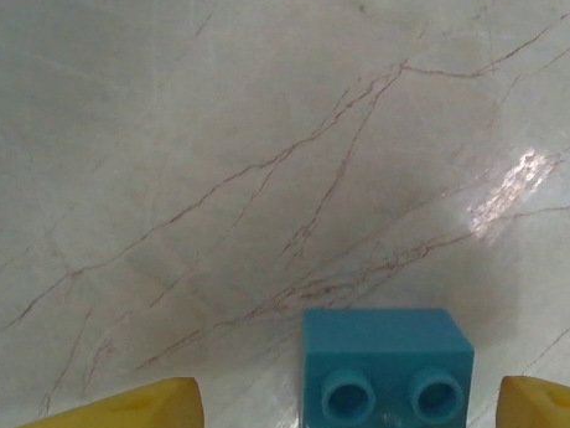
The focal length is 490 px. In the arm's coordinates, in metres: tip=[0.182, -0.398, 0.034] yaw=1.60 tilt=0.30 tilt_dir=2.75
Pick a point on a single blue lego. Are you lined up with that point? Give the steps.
Single blue lego: at (385, 402)
Where the gripper would land: (349, 404)
Offset right in the image ≈ 0.007 m
Offset up in the image ≈ 0.002 m
Image right, in the arm's axes = (cos(yaw), sin(yaw)) = (cos(1.60), sin(1.60)) = (-0.029, 1.000)
Image up, in the arm's axes = (-sin(yaw), cos(yaw)) = (-1.000, -0.029)
Move = offset right × image right + offset up × image up = 0.007 × (-0.029, 1.000) + 0.002 × (-1.000, -0.029) = (-0.002, 0.007) m
Target = tip + move = (0.182, -0.398) + (-0.002, 0.007) = (0.180, -0.391) m
Distance to move = √((-0.002)² + 0.007²) = 0.007 m
Lined up (within 0.02 m)? 0.007 < 0.02, so yes
